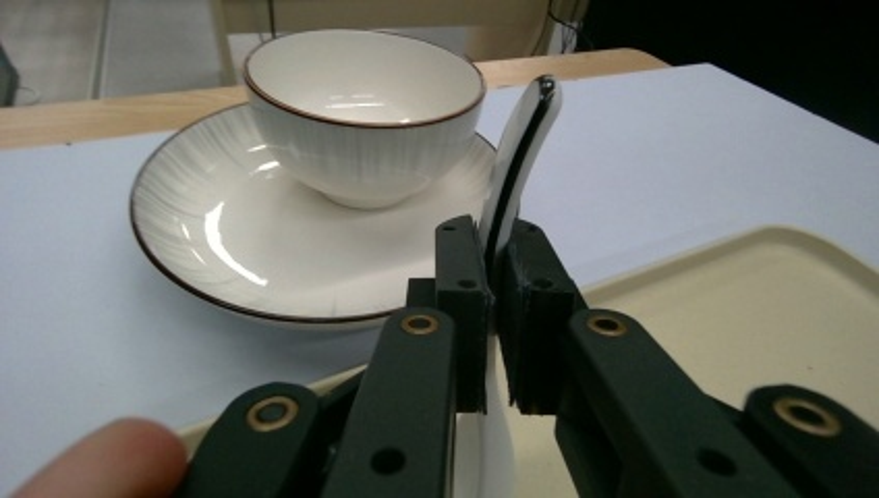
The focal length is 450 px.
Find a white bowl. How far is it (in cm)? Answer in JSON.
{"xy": [367, 96], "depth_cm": 26.7}
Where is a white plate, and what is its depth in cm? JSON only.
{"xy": [303, 262], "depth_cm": 21.3}
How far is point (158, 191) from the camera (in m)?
0.208
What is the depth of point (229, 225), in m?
0.221
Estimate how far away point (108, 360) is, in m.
0.173
